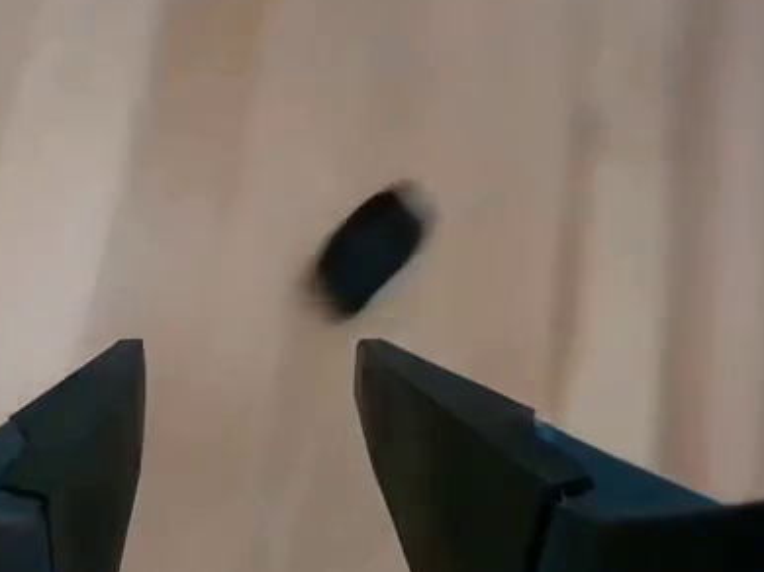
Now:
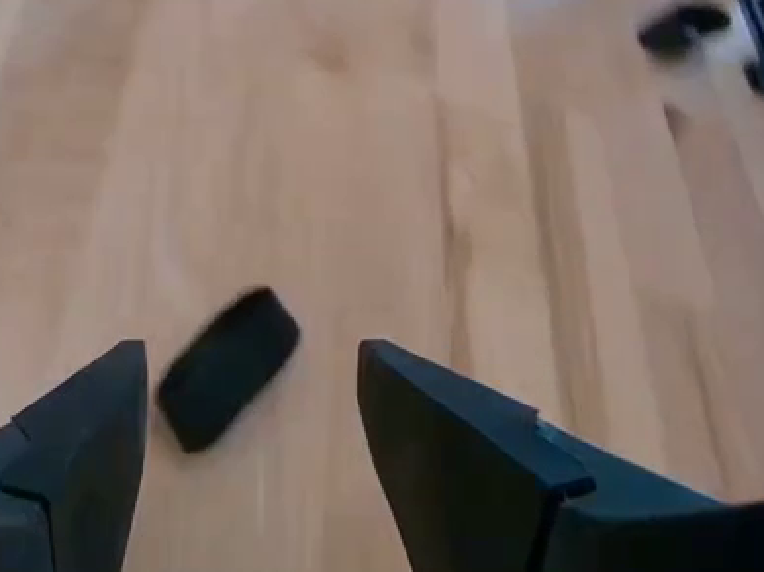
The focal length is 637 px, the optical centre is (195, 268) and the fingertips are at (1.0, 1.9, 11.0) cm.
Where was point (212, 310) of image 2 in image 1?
[359, 199]
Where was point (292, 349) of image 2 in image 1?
[419, 243]
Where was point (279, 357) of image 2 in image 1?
[413, 247]
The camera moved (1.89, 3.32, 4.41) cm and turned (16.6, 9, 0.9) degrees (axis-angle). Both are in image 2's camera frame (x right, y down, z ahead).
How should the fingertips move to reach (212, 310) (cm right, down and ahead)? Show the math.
Match in image 1: (359, 199)
Lens distortion: small
Without the rotation = (359, 199) rotated by (-16.6, -9, -0.9) degrees = (256, 383)
Shift in y = 383 - 310 = 73 px
Pixels from centre = 383 - 268 = 115 px
Depth = (focal length * move down - pixels from centre * move ahead) / shift = (637 * 3.32 - 115 * 4.41) / 73 = (2114.84 - 507.15) / 73 = 1607.69 / 73 = 22.0 cm
Right of the camera = (x - centre x) * depth / focal length = (212 - 195) * 22.0 / 637 = 0.6 cm
Down from the camera = (y - centre y) * depth / focal length = (310 - 268) * 22.0 / 637 = 1.5 cm
From the fingertips = (right, down, depth) - fingertips = (0.6, 1.5, 22.0) - (1.0, 1.9, 11.0) = (-0.4, -0.4, 11.0) cm
Between the fingers? no
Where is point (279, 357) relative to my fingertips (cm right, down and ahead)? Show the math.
Match in image 1: (413, 247)
Lens distortion: small
Without the rotation = (413, 247) rotated by (-16.6, -9, -0.9) degrees = (312, 430)
Shift in y = 430 - 357 = 73 px
Pixels from centre = 430 - 268 = 162 px
Depth = (focal length * move down - pixels from centre * move ahead) / shift = (637 * 3.32 - 162 * 4.41) / 73 = (2114.84 - 714.42) / 73 = 1400.42 / 73 = 19.2 cm
Right of the camera = (x - centre x) * depth / focal length = (279 - 195) * 19.2 / 637 = 2.5 cm
Down from the camera = (y - centre y) * depth / focal length = (357 - 268) * 19.2 / 637 = 2.7 cm
From the fingertips = (right, down, depth) - fingertips = (2.5, 2.7, 19.2) - (1.0, 1.9, 11.0) = (1.5, 0.8, 8.2) cm
Between the fingers? no
